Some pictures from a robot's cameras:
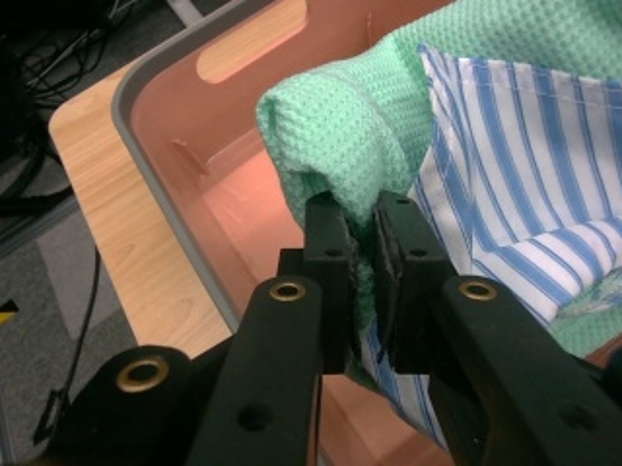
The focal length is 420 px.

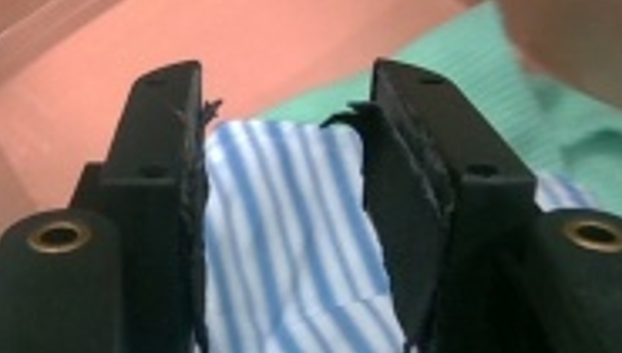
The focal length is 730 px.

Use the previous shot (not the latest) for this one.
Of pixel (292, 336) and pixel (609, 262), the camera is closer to pixel (292, 336).
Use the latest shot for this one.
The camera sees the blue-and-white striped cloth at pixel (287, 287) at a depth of 0.21 metres.
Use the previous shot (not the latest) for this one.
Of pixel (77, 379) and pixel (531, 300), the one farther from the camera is pixel (77, 379).
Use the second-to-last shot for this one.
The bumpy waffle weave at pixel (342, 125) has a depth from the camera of 0.10 metres.
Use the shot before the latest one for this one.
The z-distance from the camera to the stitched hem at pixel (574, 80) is 0.11 metres.
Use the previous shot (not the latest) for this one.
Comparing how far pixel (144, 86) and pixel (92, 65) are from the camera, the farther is pixel (92, 65).
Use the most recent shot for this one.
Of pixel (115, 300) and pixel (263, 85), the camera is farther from pixel (263, 85).
